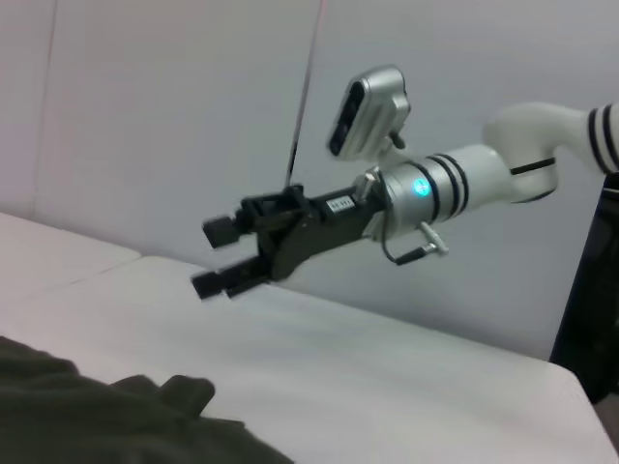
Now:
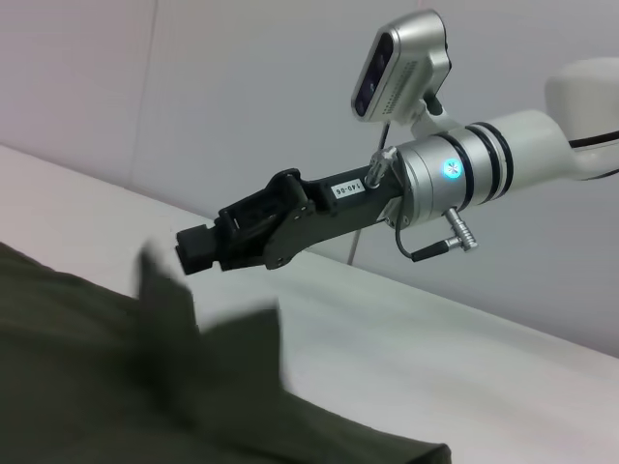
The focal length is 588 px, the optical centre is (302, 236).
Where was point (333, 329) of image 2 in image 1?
[248, 352]
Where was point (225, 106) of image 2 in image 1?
[130, 130]
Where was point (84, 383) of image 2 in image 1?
out of view
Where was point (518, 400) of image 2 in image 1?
[431, 407]
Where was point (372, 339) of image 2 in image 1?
[289, 359]
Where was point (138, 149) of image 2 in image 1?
[40, 178]
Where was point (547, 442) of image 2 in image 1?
[459, 447]
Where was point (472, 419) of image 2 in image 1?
[386, 431]
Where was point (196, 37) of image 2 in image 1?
[96, 60]
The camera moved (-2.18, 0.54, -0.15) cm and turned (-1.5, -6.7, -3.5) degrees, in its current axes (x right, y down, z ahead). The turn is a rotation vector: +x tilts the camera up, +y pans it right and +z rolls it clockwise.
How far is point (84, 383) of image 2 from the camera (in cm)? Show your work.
Match in image 1: out of view, so can't triangulate
Depth ≈ 39.9 cm
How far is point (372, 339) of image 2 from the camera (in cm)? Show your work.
Match in image 1: (289, 359)
Lens distortion: small
With the camera's turn undone = (289, 359) rotated by (1.5, 6.7, 3.5) degrees = (351, 344)
Parallax in x = 351 - 372 = -21 px
Pixels from centre = 351 - 302 = 49 px
Depth = (focal length × move right - pixels from centre × move ahead) / parallax = (588 × (-2.18) - 49 × (-0.15)) / (-21) = (-1281.84 - (-7.35)) / (-21) = -1274.49 / (-21) = 60.7 cm
